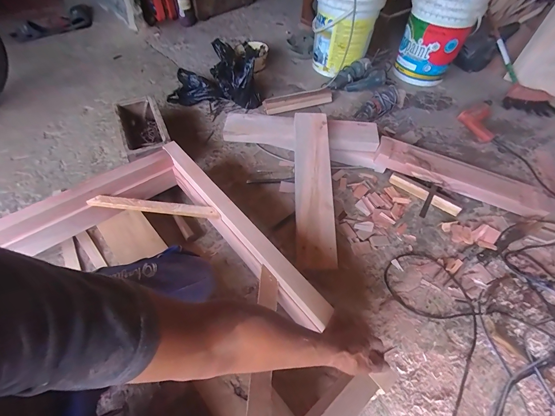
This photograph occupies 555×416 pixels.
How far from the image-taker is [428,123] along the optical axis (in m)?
1.246

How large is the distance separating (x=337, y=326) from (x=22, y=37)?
1.999m

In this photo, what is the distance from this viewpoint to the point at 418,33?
51.05 inches

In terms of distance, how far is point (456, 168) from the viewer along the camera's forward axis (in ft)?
3.242

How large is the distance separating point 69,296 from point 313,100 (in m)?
1.263

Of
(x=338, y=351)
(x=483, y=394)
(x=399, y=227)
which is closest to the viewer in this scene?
(x=338, y=351)

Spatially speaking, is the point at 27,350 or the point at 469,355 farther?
the point at 469,355

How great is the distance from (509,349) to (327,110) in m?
1.055

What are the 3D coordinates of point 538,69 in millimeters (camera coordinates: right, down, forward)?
(1320, -701, 1423)

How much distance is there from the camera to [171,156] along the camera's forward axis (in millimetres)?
846

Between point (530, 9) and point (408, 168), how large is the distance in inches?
52.16

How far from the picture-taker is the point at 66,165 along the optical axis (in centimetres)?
100.3

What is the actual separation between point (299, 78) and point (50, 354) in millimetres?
1517

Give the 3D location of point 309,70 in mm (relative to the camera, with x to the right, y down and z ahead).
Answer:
(167, -717, 1465)

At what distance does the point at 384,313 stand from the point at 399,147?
56.3cm

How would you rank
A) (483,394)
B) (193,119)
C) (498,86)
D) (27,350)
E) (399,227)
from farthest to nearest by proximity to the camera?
(498,86)
(193,119)
(399,227)
(483,394)
(27,350)

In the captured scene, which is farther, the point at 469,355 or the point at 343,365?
the point at 469,355

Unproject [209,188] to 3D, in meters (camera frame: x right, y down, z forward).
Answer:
(-0.195, -0.054, 0.804)

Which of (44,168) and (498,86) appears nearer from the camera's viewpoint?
(44,168)

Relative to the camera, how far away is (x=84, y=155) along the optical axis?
3.334 feet

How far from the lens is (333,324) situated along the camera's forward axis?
1.734ft

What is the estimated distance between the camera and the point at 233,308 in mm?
325

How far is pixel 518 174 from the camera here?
3.527 feet
